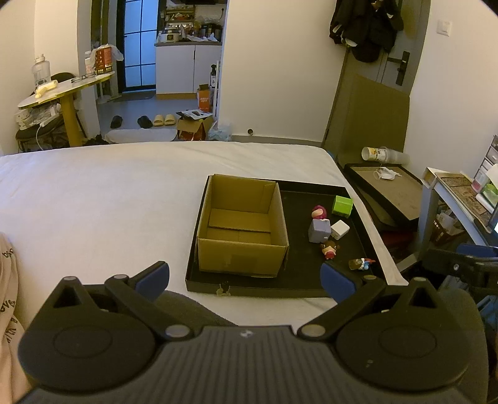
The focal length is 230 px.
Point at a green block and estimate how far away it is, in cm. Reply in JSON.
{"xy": [342, 206], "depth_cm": 53.3}
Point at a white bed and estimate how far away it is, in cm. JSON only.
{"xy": [108, 193], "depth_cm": 54.0}
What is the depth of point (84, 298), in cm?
6.5
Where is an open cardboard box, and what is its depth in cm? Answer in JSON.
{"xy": [241, 230], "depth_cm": 47.7}
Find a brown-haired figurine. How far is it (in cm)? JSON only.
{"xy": [329, 249], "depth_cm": 44.2}
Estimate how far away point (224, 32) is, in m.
1.190
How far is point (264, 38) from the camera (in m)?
1.182
